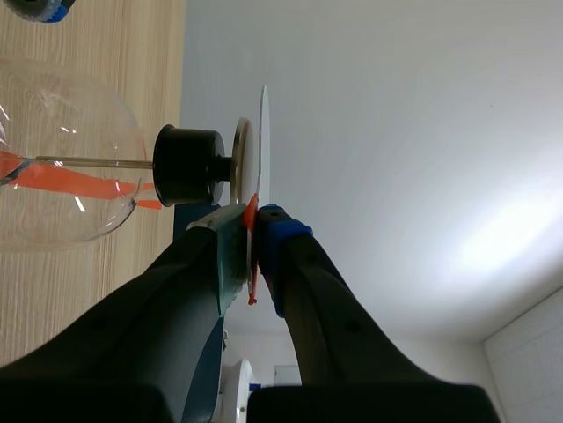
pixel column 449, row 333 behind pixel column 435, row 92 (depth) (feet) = 4.6
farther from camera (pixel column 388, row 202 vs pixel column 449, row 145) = pixel column 388, row 202
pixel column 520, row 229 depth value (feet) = 5.2
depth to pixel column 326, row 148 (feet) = 4.1
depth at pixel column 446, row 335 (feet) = 8.3
